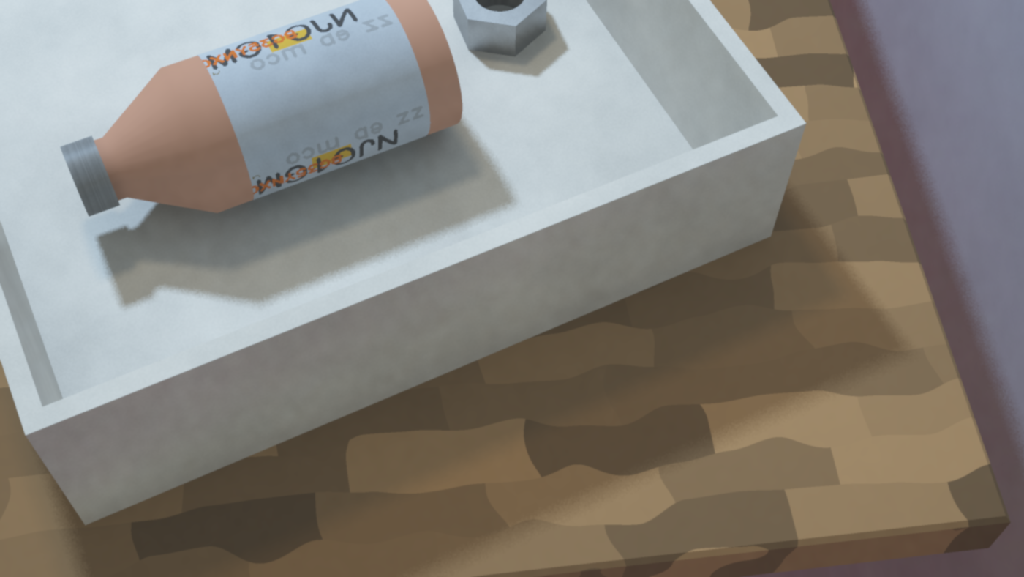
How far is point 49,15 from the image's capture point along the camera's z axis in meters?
0.624

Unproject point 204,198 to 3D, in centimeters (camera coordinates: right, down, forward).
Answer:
(-12.4, -3.6, 53.1)

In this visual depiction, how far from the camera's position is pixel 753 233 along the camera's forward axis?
0.555m

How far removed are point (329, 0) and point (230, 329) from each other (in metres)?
0.185

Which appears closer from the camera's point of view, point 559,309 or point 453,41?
point 559,309

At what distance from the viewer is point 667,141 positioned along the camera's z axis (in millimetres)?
588

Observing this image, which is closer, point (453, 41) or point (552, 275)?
point (552, 275)

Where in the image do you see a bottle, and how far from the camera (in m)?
(276, 110), 0.523 m

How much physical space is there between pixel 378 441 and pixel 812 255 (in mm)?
200

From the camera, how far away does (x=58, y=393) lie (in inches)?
19.96

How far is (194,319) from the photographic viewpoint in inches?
21.08

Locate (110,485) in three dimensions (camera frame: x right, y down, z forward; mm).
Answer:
(-144, 71, 476)

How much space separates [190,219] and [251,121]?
0.213 feet

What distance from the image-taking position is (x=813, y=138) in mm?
595

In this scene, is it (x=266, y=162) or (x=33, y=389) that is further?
(x=266, y=162)

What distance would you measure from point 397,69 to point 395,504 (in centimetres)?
17.5

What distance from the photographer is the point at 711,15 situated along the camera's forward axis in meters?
0.531

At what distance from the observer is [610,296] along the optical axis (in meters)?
0.540
